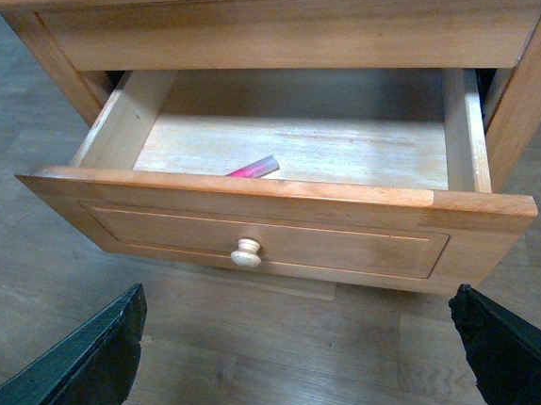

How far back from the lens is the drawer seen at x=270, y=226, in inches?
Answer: 11.0 inches
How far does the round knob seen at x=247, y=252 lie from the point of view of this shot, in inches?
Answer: 11.6 inches
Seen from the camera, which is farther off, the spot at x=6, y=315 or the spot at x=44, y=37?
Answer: the spot at x=6, y=315
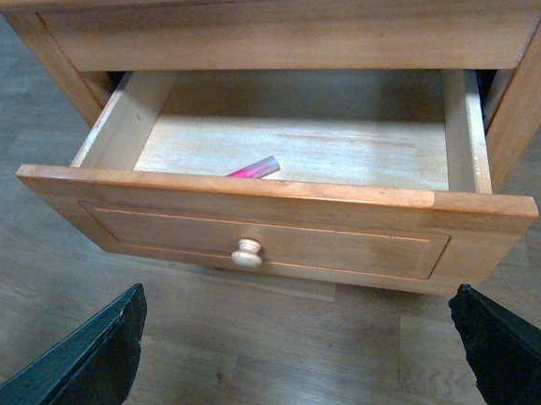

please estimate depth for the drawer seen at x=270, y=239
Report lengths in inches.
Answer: 11.7 inches
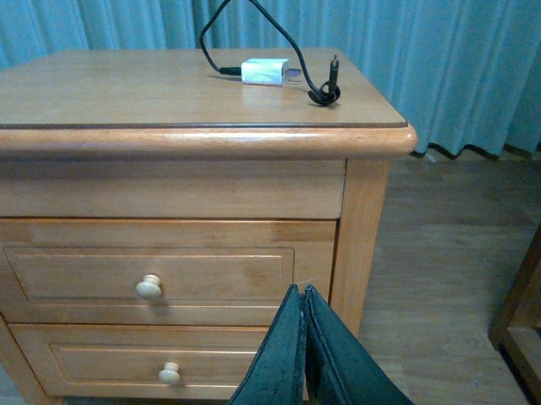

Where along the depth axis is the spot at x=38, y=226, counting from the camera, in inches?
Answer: 13.4 inches
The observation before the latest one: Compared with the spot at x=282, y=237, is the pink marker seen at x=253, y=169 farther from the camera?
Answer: yes
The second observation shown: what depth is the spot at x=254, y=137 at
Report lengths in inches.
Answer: 16.7 inches
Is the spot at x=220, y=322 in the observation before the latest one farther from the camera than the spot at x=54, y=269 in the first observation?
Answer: no
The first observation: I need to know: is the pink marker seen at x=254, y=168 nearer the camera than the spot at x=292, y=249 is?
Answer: no
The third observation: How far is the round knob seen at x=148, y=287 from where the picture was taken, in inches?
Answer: 14.1 inches
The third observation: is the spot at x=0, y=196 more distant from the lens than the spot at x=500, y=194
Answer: no
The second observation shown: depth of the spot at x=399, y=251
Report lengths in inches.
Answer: 10.8 inches
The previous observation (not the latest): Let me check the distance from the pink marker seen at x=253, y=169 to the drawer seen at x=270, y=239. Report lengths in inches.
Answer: 4.3 inches
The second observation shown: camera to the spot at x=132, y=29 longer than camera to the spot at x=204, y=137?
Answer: no
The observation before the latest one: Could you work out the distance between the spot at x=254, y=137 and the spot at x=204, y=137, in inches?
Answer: 2.3 inches
